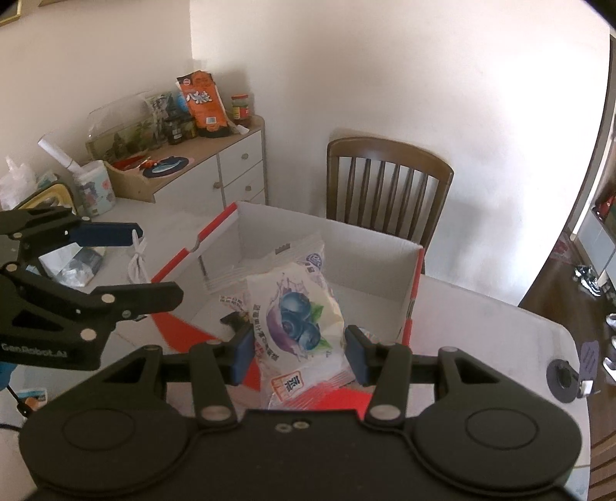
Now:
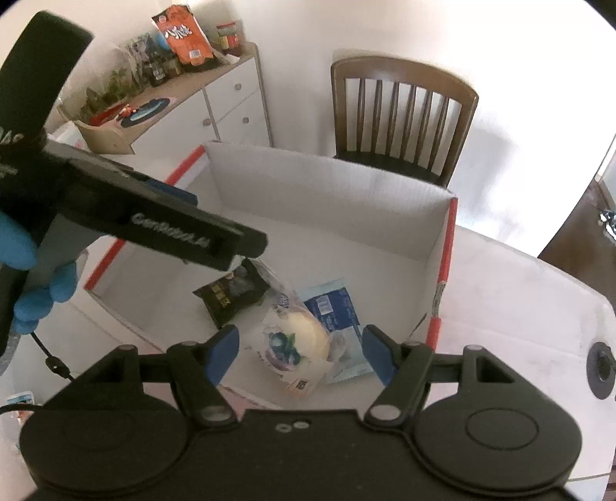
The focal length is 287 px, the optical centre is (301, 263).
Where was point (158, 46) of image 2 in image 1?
[177, 107]
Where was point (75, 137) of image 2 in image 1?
[103, 177]
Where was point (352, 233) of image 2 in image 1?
[344, 279]
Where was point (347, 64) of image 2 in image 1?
[342, 143]
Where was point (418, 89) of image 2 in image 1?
[401, 167]
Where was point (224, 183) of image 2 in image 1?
[246, 235]
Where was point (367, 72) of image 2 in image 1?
[359, 151]
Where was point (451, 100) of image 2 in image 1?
[429, 177]
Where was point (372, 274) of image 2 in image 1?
[360, 309]
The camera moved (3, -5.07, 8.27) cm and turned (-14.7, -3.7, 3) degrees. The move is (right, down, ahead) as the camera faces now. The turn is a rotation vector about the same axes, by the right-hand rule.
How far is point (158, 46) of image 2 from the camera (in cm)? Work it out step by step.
Same point in image 1: (177, 107)
Lens distortion: too large to triangulate
Depth by eye ≈ 65.3 cm
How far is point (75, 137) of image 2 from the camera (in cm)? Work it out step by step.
Same point in image 1: (103, 177)
Lens distortion: too large to triangulate
Depth by eye ≈ 42.6 cm
